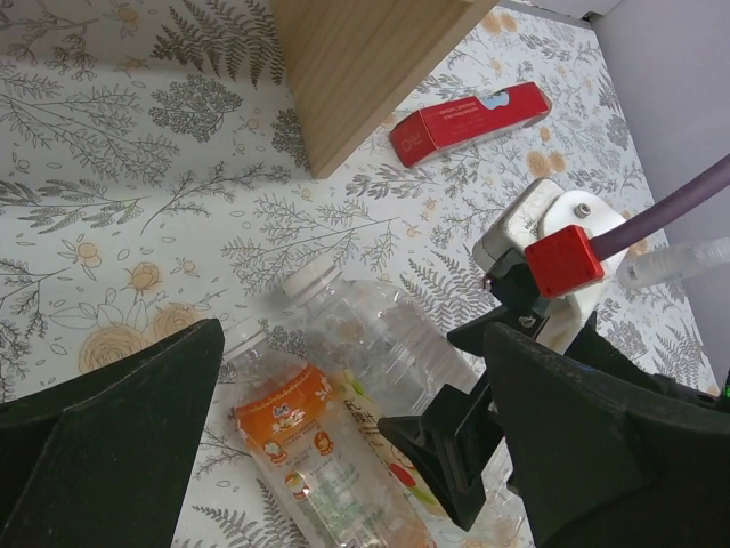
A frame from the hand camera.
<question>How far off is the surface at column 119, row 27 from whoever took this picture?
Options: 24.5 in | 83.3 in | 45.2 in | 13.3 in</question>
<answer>13.3 in</answer>
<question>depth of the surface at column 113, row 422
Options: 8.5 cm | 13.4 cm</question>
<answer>8.5 cm</answer>
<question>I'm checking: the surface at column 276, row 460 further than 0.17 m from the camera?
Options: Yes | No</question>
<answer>Yes</answer>
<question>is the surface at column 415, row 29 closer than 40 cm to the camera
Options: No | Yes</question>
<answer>Yes</answer>
